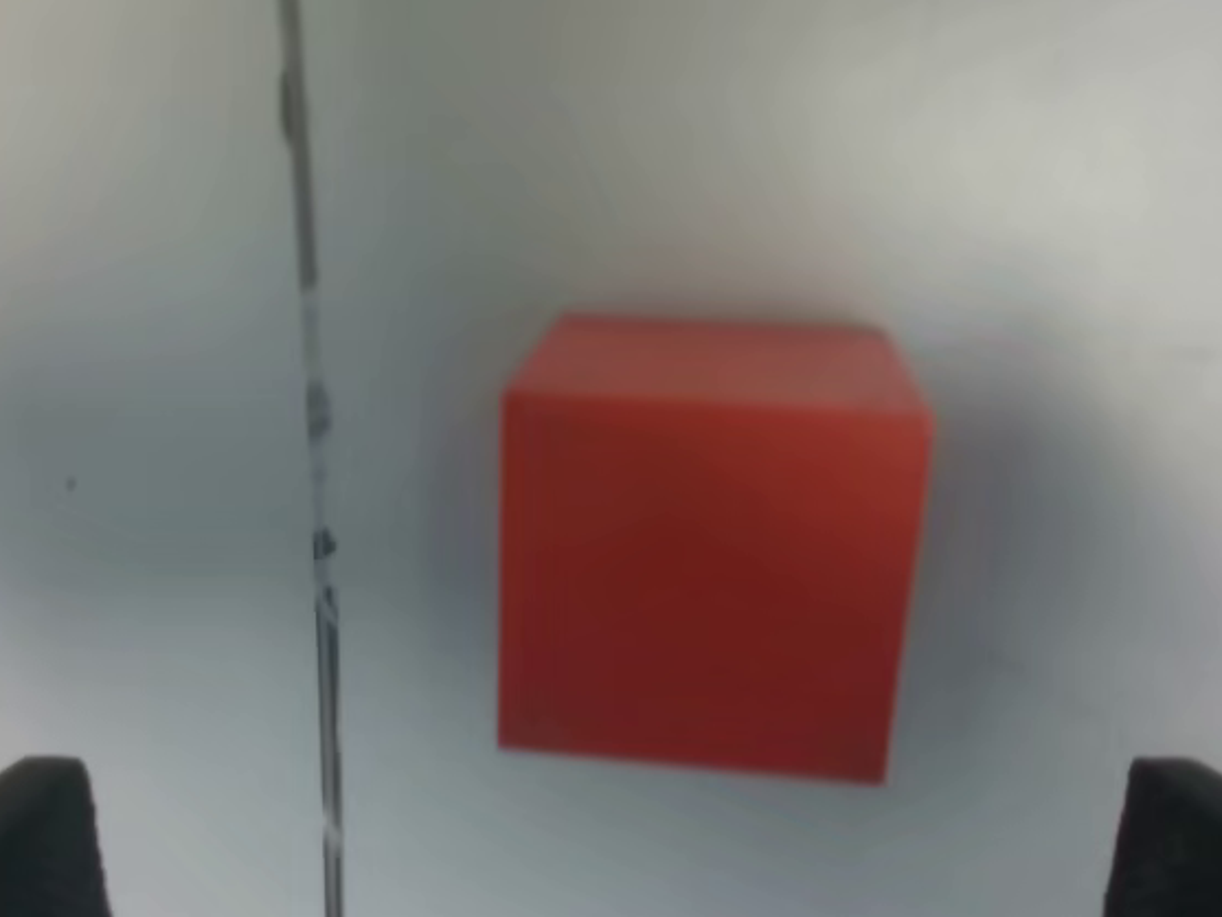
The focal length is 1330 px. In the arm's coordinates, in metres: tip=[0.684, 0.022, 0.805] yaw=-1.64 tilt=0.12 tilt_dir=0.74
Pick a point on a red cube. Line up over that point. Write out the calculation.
Red cube: pixel (711, 549)
Where the gripper would land: (622, 746)
Offset right in the image ≈ 0.009 m
Offset up in the image ≈ 0.021 m
Image right, in the arm's axes = (cos(yaw), sin(yaw)) = (cos(-1.64), sin(-1.64)) = (-0.069, -0.998)
Image up, in the arm's axes = (-sin(yaw), cos(yaw)) = (0.998, -0.069)
Move = offset right × image right + offset up × image up = 0.009 × (-0.069, -0.998) + 0.021 × (0.998, -0.069) = (0.020, -0.010) m
New position = tip + move = (0.684, 0.022) + (0.020, -0.010) = (0.704, 0.012) m
Length of the move = √(0.020² + (-0.010)²) = 0.022 m
Lined up already (within 0.02 m)? 0.022 ≥ 0.02, so no
